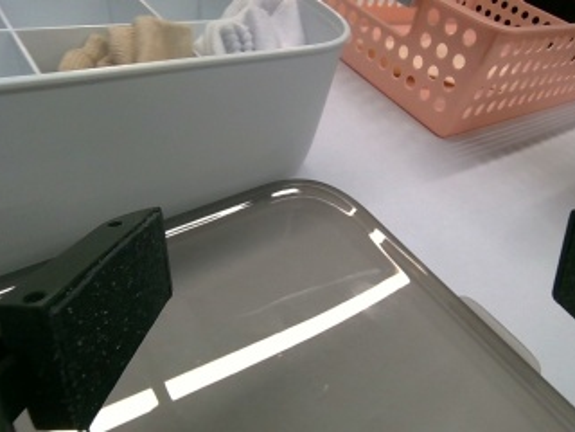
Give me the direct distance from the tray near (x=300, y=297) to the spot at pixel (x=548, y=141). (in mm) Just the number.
272
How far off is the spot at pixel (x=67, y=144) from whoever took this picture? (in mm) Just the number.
123
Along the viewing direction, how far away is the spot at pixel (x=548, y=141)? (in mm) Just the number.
303
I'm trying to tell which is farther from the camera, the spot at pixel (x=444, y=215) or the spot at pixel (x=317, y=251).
spot at pixel (x=444, y=215)
